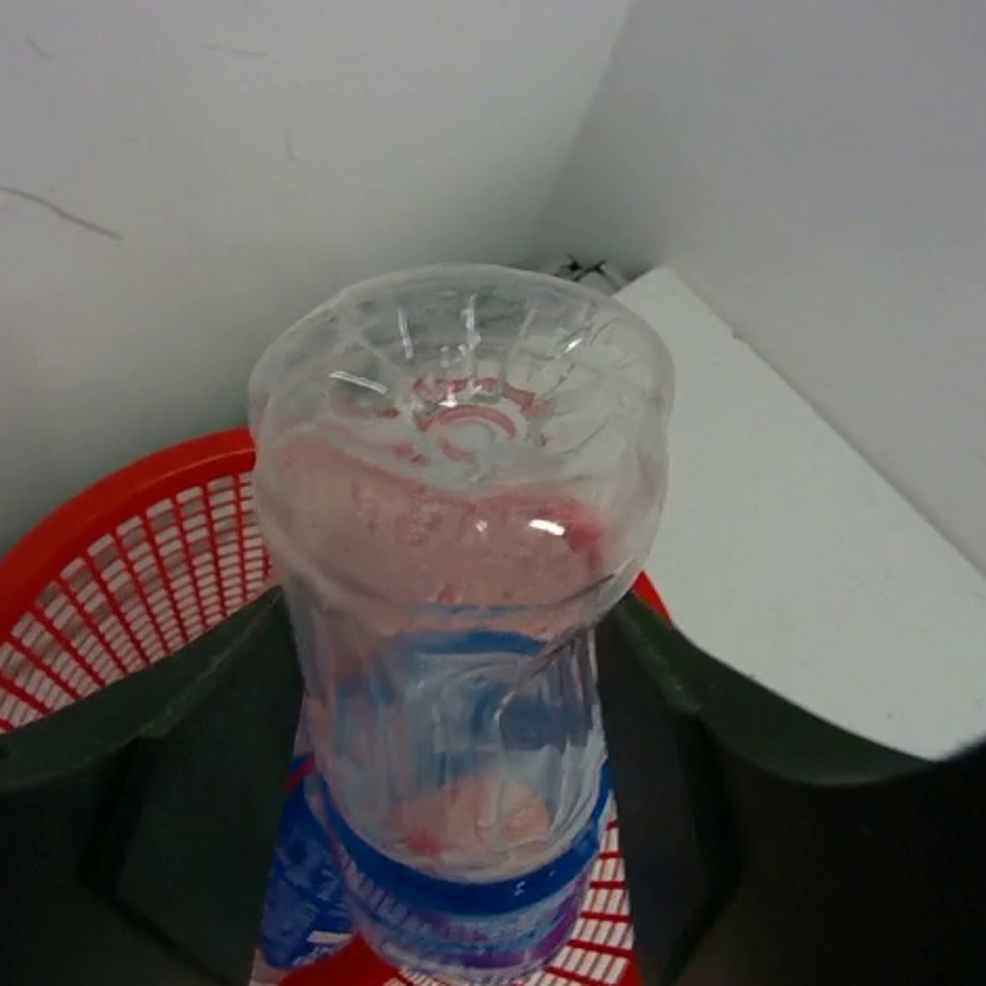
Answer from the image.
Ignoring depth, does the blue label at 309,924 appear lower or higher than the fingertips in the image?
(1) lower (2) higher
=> 1
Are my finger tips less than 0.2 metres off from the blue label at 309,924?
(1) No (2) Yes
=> 1
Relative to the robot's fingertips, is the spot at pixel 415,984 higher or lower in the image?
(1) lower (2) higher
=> 1
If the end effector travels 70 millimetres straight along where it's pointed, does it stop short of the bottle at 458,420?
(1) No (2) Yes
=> 1
